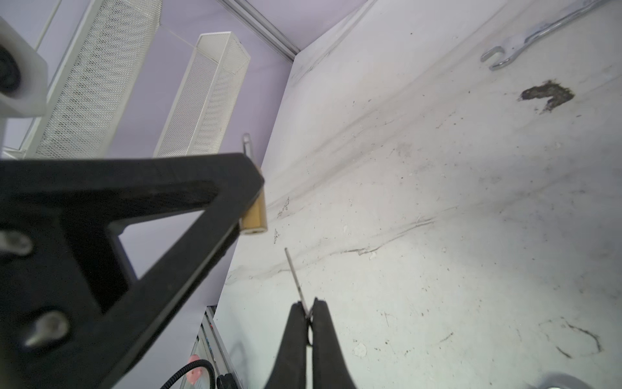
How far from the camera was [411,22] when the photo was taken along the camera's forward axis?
0.320 meters

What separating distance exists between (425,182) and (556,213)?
9.6 centimetres

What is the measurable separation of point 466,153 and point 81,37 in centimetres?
63.1

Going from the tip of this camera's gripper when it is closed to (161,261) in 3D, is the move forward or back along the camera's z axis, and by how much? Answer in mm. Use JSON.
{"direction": "back", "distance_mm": 31}

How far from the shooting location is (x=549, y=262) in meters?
0.152

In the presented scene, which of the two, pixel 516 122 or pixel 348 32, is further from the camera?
pixel 348 32

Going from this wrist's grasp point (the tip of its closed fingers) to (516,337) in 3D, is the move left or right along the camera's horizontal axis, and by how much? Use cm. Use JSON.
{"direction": "right", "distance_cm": 14.8}

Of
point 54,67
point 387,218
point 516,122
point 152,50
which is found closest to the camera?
point 516,122

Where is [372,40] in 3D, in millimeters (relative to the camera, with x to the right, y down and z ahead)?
(113, -241, 380)

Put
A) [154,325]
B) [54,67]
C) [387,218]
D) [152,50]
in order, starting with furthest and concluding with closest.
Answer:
[152,50], [54,67], [387,218], [154,325]

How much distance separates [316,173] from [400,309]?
0.770 feet

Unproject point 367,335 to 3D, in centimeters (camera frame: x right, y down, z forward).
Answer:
(6.5, 14.7, 23.4)

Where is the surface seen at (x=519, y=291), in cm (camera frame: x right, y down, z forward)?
(15.4, 7.1, 15.8)

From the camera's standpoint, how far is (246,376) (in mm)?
370

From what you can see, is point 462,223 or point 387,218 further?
point 387,218

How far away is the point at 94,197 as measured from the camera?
0.215 feet

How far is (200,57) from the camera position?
1.664 feet

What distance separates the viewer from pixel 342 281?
278 mm

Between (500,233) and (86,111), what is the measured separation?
57.5 cm

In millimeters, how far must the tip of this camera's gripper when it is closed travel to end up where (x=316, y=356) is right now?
29

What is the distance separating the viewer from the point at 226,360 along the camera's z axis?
437 mm

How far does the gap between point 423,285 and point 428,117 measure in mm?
174

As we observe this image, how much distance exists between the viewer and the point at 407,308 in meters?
0.211

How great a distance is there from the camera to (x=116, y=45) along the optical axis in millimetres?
370

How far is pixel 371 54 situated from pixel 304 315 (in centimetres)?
40.2

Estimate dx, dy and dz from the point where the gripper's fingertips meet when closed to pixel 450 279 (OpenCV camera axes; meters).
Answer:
(0.127, 0.025, 0.098)

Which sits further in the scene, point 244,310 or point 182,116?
point 182,116
